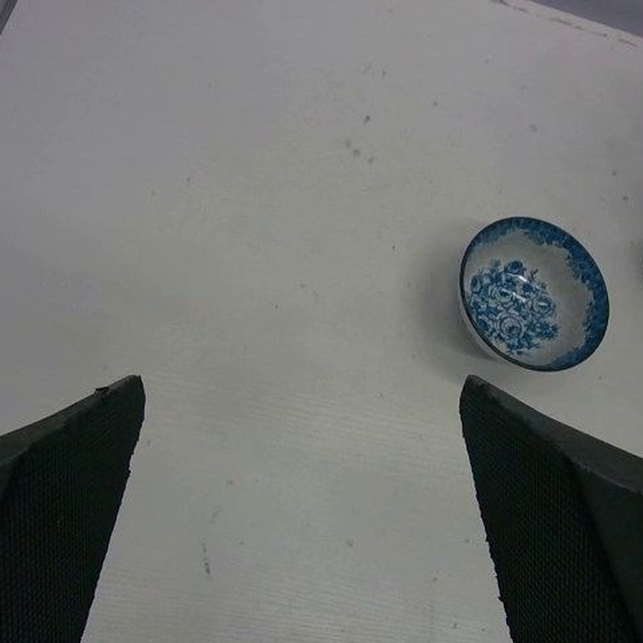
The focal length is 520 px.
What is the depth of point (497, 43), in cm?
50.8
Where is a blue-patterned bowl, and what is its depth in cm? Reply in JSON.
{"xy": [532, 288], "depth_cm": 42.1}
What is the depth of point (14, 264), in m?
0.367
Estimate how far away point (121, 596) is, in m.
0.323
